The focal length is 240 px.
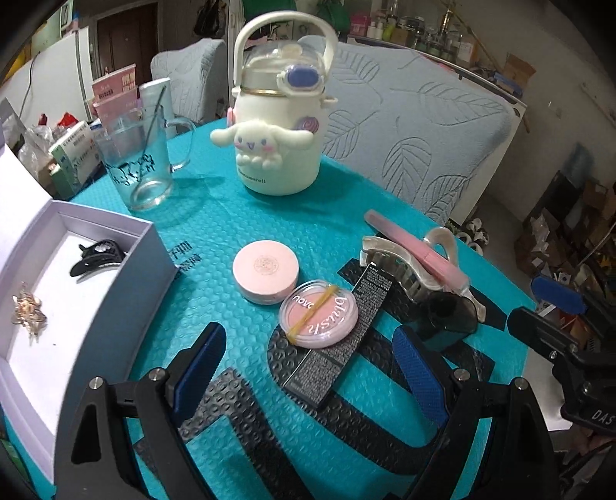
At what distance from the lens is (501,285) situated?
0.203m

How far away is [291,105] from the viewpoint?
167 millimetres

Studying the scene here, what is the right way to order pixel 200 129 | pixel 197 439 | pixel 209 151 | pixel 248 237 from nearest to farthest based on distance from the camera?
pixel 197 439
pixel 248 237
pixel 209 151
pixel 200 129

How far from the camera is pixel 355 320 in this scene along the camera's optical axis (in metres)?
0.149

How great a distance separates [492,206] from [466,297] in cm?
232.2

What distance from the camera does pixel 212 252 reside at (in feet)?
0.668

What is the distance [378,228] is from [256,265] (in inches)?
4.79

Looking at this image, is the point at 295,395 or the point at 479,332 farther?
the point at 479,332

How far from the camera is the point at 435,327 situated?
13.3 centimetres

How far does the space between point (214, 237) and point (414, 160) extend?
32.3 centimetres

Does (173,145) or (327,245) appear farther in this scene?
(173,145)

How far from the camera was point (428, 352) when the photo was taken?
0.277ft

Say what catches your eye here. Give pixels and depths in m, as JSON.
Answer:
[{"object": "blush compact", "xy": [319, 314], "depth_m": 0.149}]

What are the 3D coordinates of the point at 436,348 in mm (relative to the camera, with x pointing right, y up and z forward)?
(102, -69, 156)

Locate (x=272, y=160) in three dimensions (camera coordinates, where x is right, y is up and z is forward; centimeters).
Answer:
(-3.0, 8.7, 19.2)

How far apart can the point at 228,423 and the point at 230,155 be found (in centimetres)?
32.6

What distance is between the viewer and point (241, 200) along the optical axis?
250mm

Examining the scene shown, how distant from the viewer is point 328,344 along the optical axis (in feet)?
0.469
